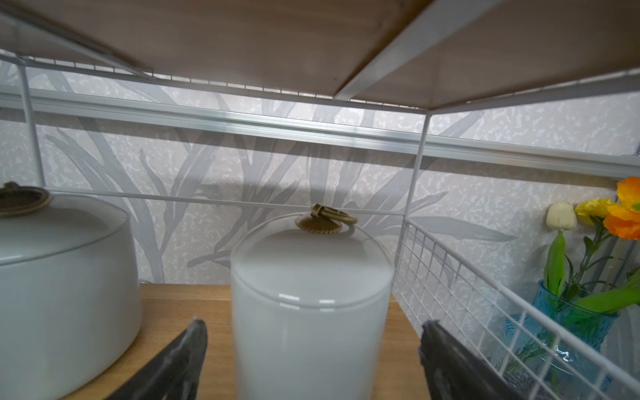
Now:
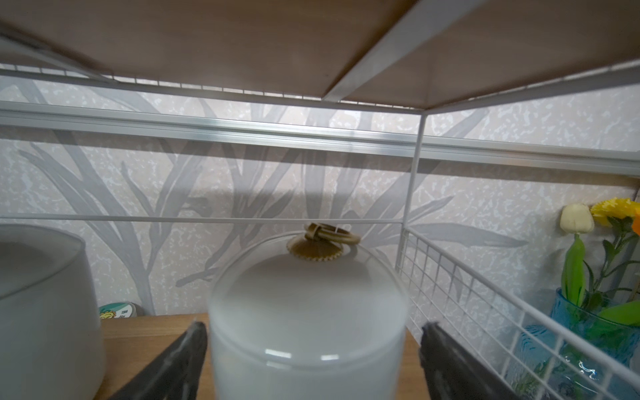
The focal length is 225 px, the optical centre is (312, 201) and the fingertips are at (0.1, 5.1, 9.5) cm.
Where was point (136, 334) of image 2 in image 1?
[164, 297]
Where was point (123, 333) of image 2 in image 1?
[152, 296]
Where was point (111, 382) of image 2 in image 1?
[145, 331]
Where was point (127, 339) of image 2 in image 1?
[157, 300]
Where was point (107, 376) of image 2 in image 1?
[142, 327]
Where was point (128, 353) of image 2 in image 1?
[158, 311]
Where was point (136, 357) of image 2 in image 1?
[164, 315]
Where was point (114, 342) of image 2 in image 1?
[146, 302]
